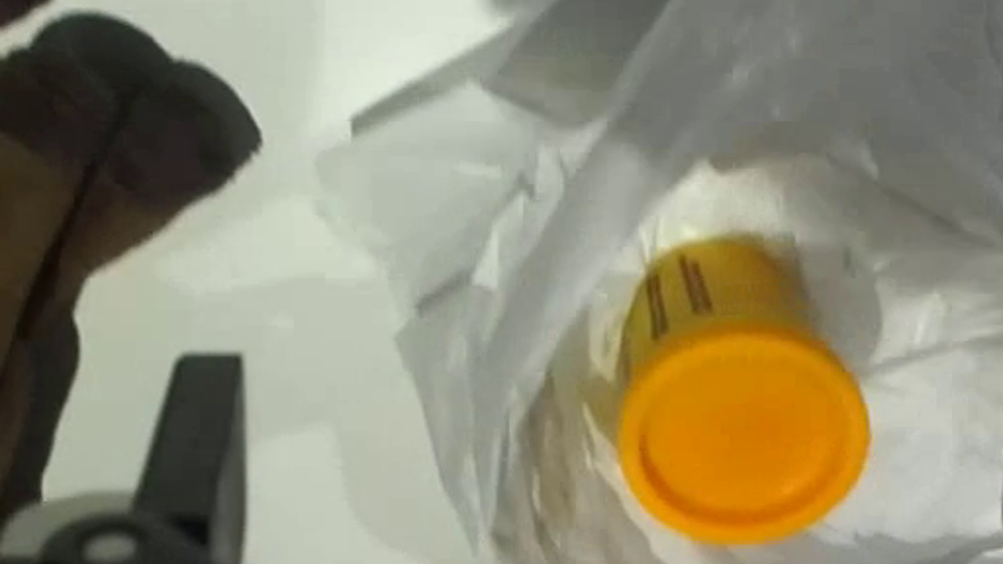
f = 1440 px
Input: Please work out how wide the yellow-orange cup is. I need it in inches. Digits only.
Output: 1.8
Input: How far does the camera sit from the yellow-orange cup in inches? Digits only.
Output: 11.7
Input: Okay, and how long is the yellow-orange cup in inches? Digits only.
Output: 2.7
